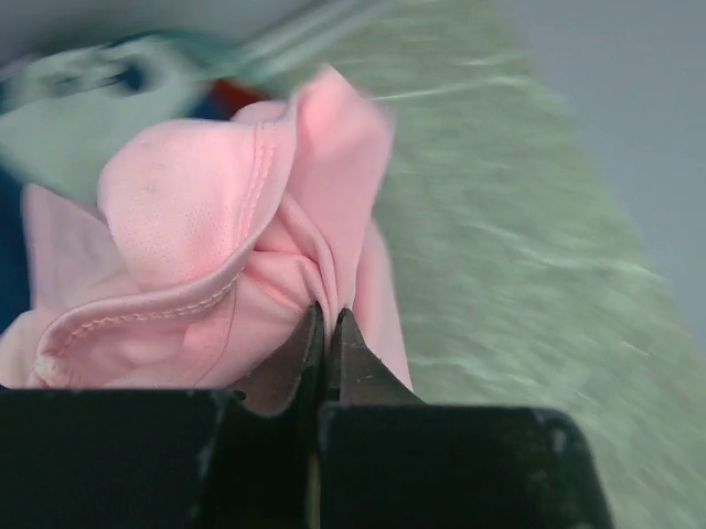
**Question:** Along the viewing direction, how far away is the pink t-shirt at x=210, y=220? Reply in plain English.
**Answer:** That's 14.7 cm.

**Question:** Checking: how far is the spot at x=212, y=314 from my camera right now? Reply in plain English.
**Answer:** Maybe 14.6 cm.

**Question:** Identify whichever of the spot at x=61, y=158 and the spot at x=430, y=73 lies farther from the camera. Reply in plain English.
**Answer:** It's the spot at x=430, y=73.

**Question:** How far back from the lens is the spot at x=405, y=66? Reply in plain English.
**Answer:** That's 47.5 cm.

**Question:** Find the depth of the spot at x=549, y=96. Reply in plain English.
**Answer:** 51.6 cm, roughly.

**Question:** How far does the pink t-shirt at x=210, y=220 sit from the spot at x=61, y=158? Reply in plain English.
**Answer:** About 17.0 cm apart.

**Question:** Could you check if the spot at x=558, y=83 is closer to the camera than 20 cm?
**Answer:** no

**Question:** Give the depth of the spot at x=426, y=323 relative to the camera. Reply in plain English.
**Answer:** I'd estimate 46.7 cm.

